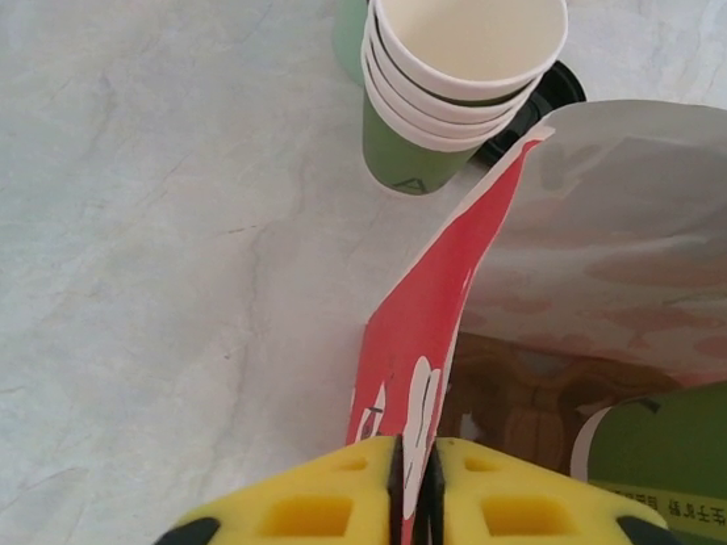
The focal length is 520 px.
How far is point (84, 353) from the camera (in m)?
0.30
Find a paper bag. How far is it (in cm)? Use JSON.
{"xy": [667, 240], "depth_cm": 15.6}
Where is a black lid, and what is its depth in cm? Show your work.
Location: (559, 89)
Edges: (488, 163), (575, 77)
Span in the image = √((575 − 488)² + (163 − 77)²) = 122 px
Physical span ≈ 9.0 cm
Depth = focal length × physical span ÷ span in the image = 520 × 9.0 ÷ 122 = 38.4 cm
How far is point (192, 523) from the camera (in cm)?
6.2
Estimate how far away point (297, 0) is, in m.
0.39
